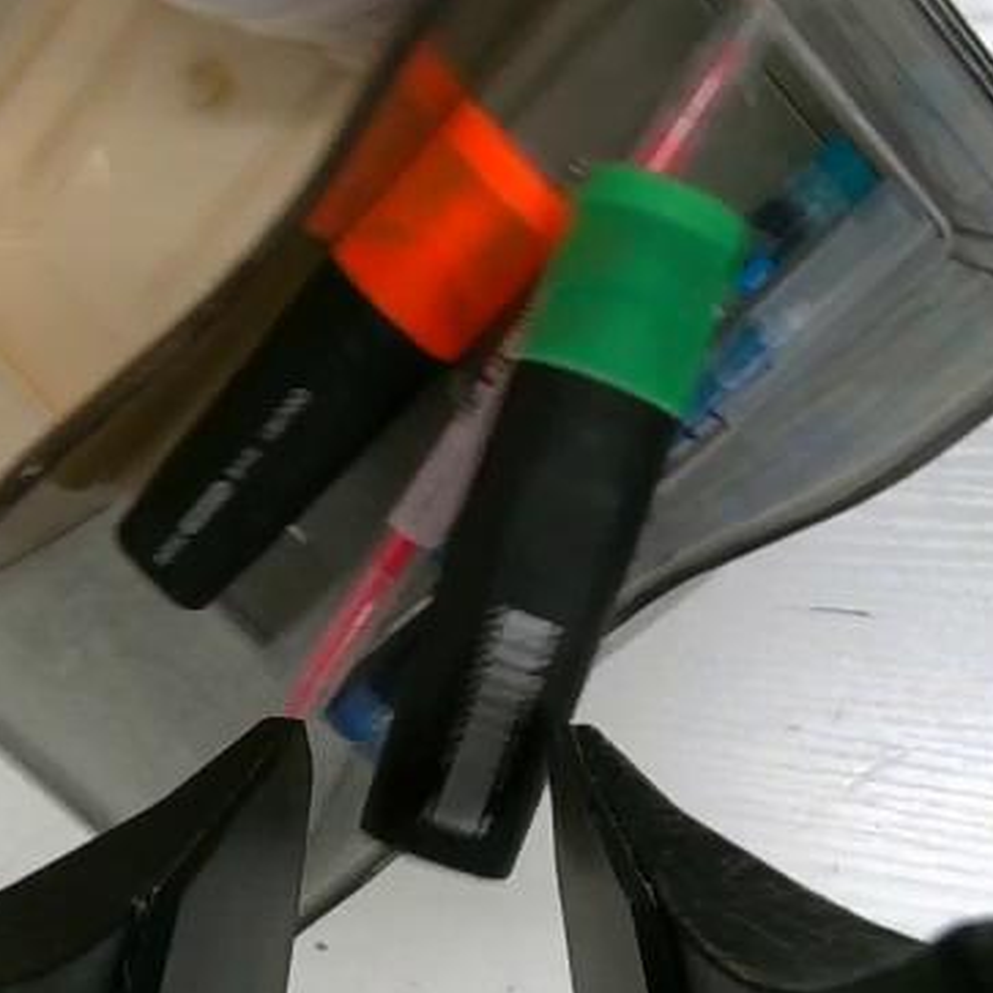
From end to end, how long is the green-ended highlighter?
A. 6 cm B. 10 cm
B
the depth at the green-ended highlighter?
A. 15 cm B. 4 cm C. 8 cm D. 28 cm
A
check: width of the green-ended highlighter < 1.1 cm?
A. Yes B. No
B
